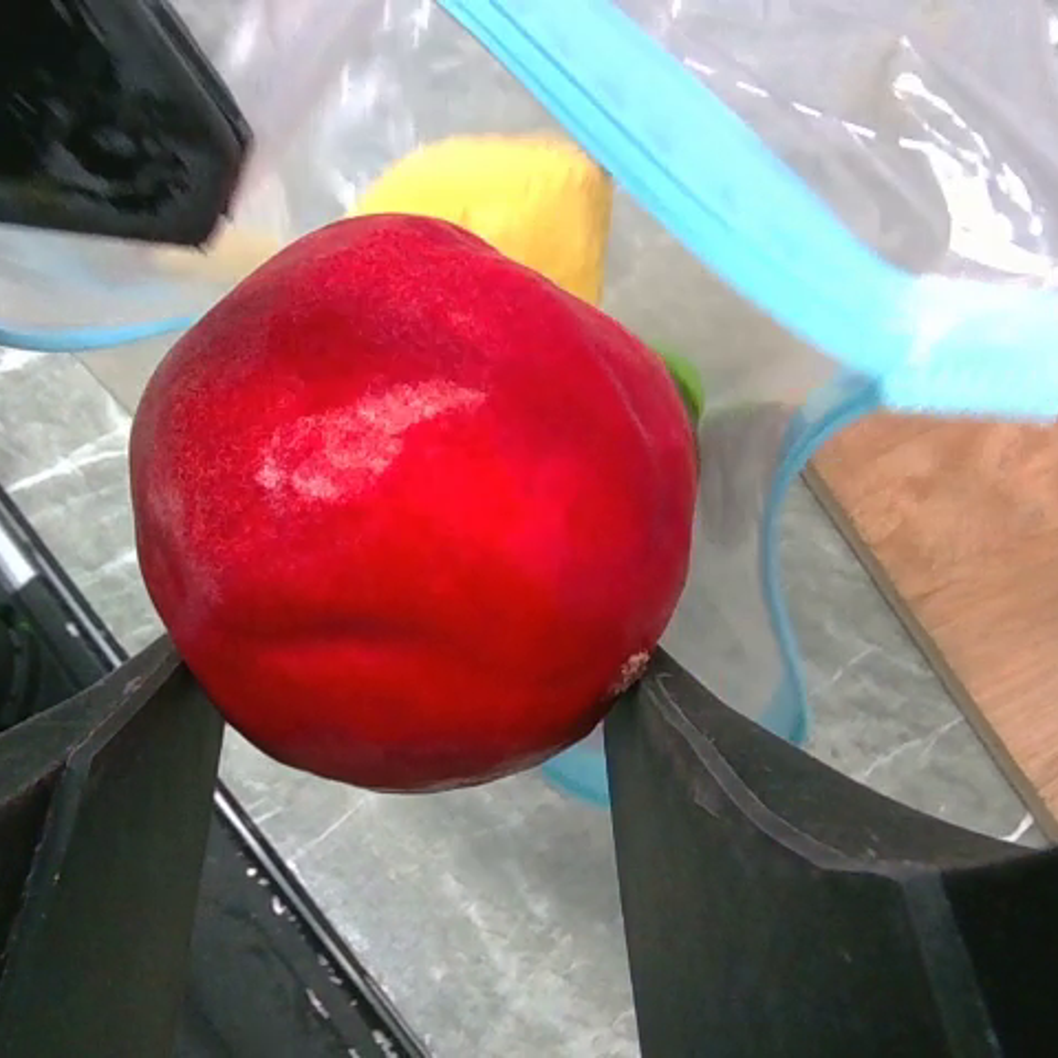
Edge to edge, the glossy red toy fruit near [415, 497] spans 2.6 inches.
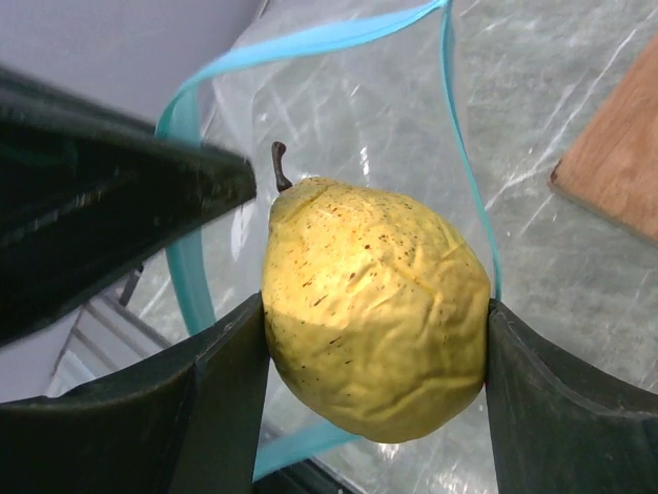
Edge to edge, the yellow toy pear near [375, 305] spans 2.5 inches.
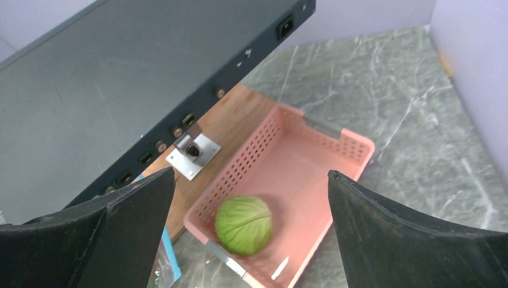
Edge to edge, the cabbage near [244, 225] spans 3.7 inches.
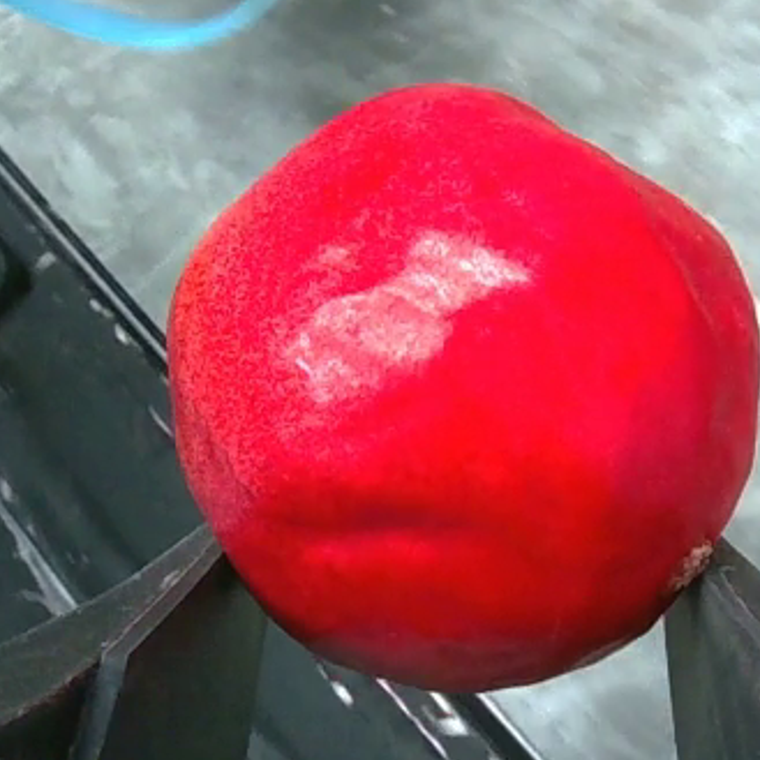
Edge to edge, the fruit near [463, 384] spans 2.7 inches.
